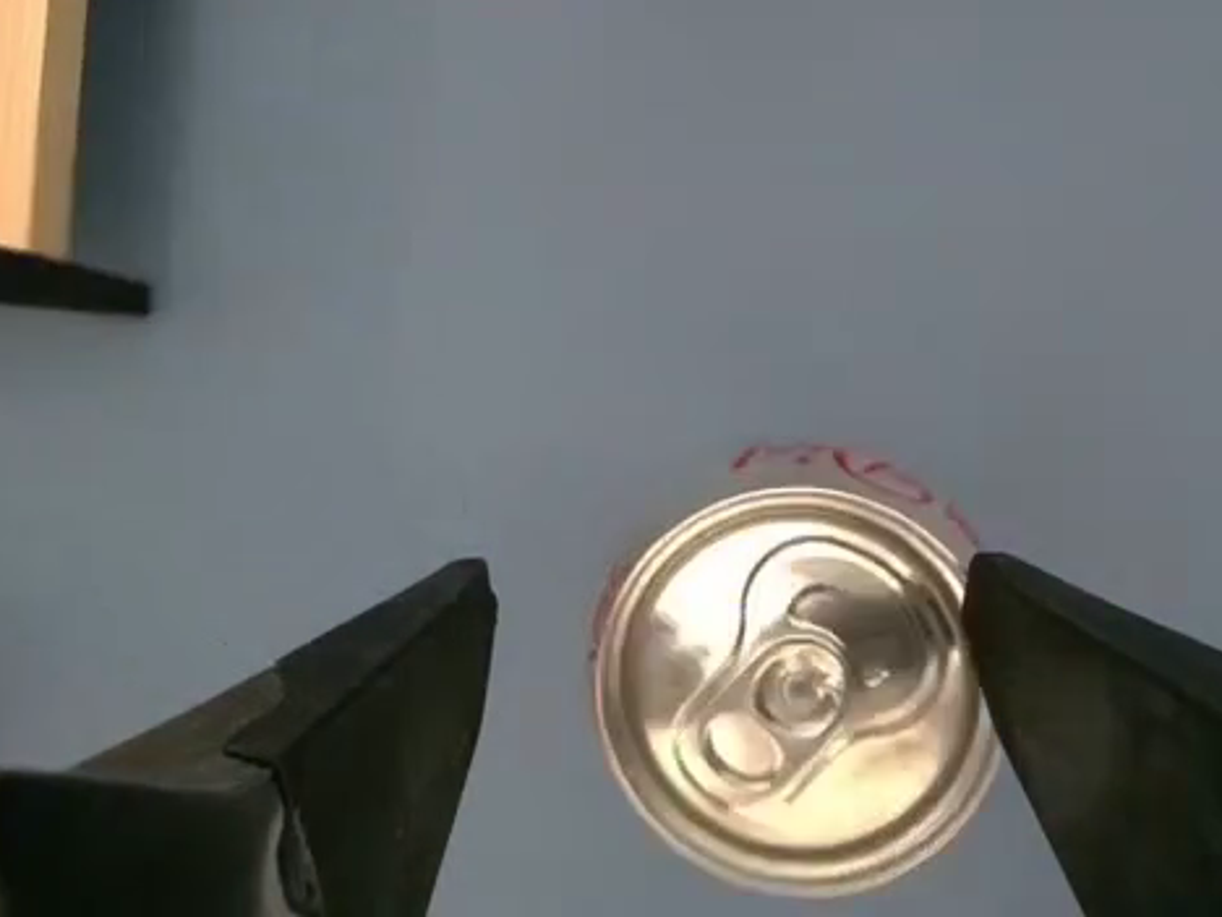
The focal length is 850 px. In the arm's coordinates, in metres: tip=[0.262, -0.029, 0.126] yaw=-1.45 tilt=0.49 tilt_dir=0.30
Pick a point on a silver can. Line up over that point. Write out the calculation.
Silver can: pixel (792, 719)
Going straight down, the gripper lands at: (731, 602)
Gap right in the image ≈ 0.008 m
Gap up in the image ≈ -0.016 m
Image right, in the arm's axes = (cos(yaw), sin(yaw)) = (cos(-1.45), sin(-1.45)) = (0.121, -0.993)
Image up, in the arm's axes = (-sin(yaw), cos(yaw)) = (0.993, 0.121)
Move = gap right × image right + gap up × image up = 0.008 × (0.121, -0.993) + (-0.016) × (0.993, 0.121) = (-0.015, -0.010) m
New position = tip + move = (0.262, -0.029) + (-0.015, -0.010) = (0.247, -0.039) m
Distance to move = √((-0.015)² + (-0.010)²) = 0.018 m
Lined up to begin with (within 0.02 m)? 0.018 < 0.02, so yes
